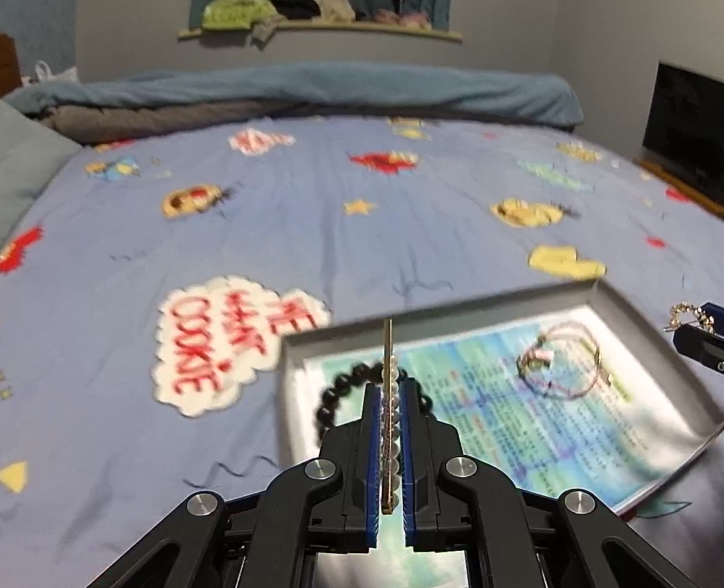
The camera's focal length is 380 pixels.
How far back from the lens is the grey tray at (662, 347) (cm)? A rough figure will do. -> approx. 25 cm
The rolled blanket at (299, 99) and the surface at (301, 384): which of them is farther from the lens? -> the rolled blanket at (299, 99)
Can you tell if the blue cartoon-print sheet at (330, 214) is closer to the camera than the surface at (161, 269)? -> no
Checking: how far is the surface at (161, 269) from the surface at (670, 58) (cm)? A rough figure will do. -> approx. 203 cm
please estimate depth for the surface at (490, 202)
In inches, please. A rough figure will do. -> approx. 21 in
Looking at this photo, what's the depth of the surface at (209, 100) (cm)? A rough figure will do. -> approx. 86 cm
